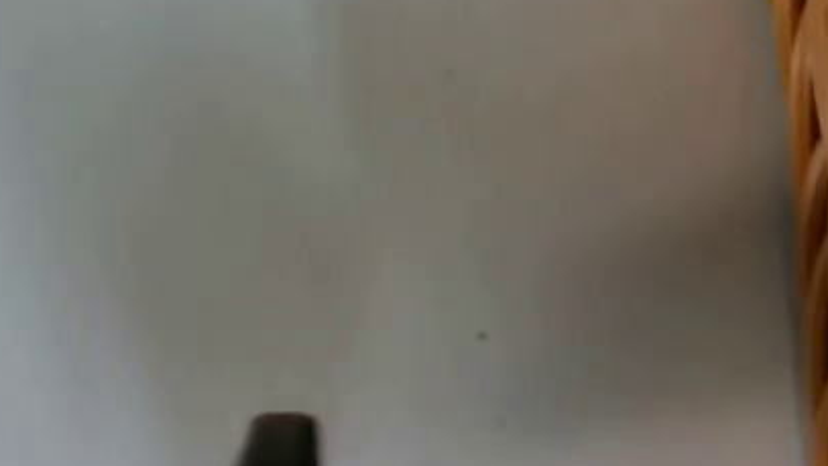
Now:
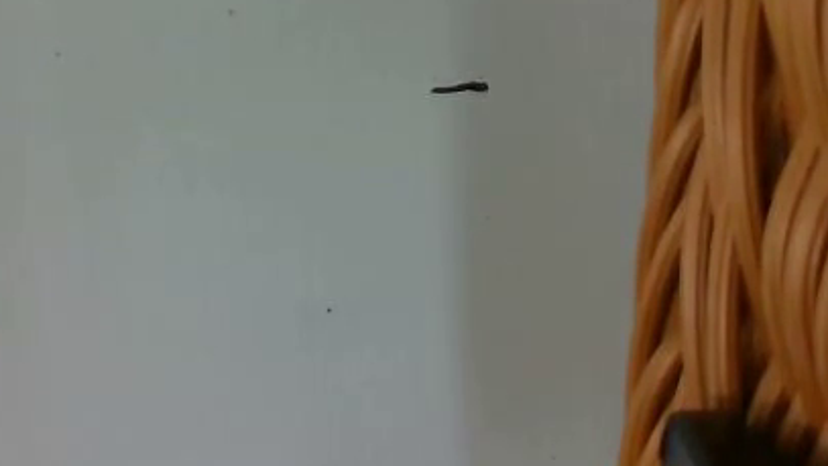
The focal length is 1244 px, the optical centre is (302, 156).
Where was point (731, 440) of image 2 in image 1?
on the gripper
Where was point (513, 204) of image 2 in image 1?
out of view
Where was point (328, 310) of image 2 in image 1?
out of view
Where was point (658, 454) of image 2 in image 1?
on the gripper
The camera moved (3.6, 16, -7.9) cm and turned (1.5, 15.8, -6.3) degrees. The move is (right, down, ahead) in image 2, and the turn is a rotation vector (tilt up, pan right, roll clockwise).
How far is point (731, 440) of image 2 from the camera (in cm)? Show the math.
Same point in image 1: it moves with the camera, so can't triangulate
Estimated depth ~ 13.1 cm
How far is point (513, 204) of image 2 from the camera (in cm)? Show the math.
Same point in image 1: out of view, so can't triangulate
Estimated depth ~ 28.7 cm
